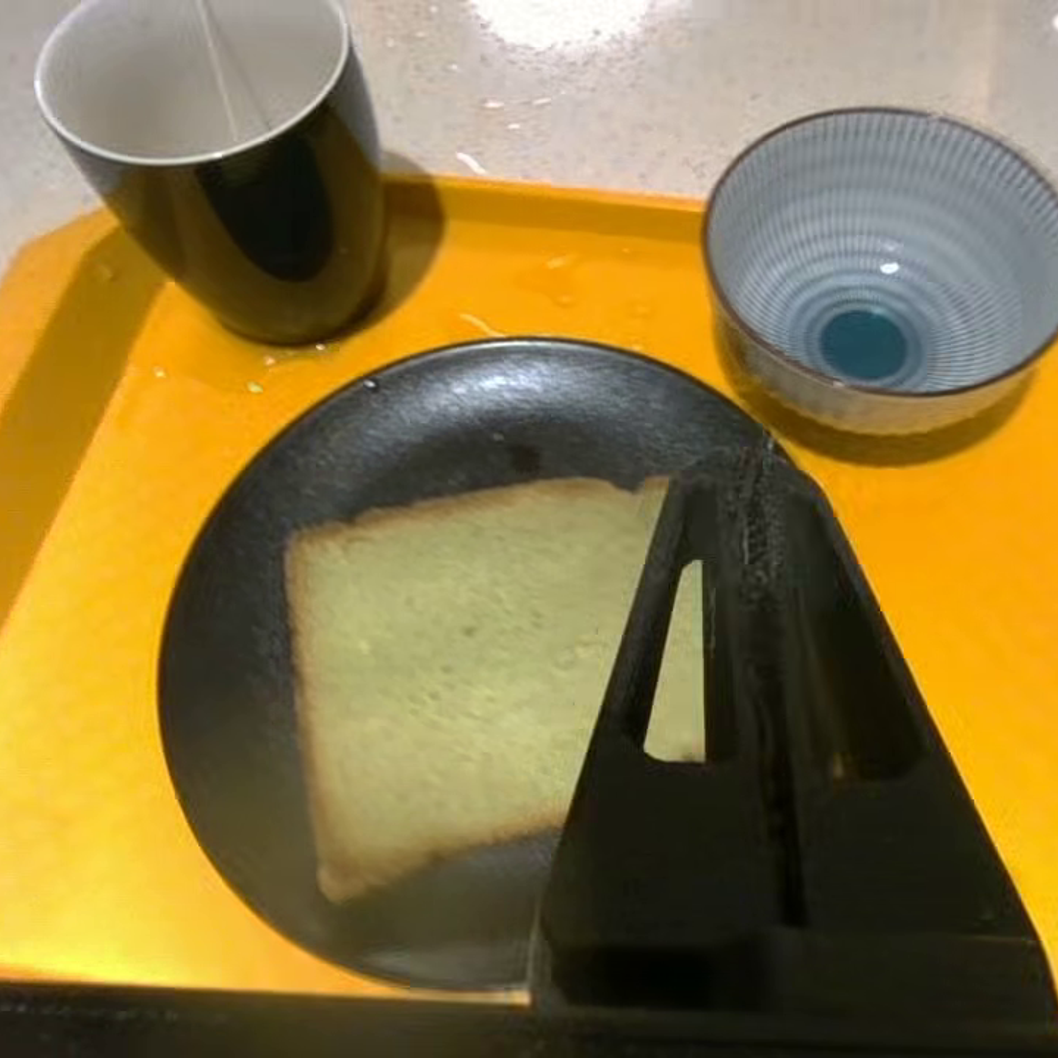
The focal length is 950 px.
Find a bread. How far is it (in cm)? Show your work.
Position in the image: (440, 663)
Edge pixels: (468, 494), (512, 841)
Apparent size = sqrt((512 - 468)**2 + (841 - 494)**2) = 350 px
Real size ~ 9.9 cm
Depth = focal length * real size / apparent size = 950 * 9.9 / 350 = 26.9 cm
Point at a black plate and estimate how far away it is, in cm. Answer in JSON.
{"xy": [234, 691], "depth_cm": 26.5}
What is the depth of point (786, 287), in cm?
31.6
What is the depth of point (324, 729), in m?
0.25
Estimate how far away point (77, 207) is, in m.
0.36
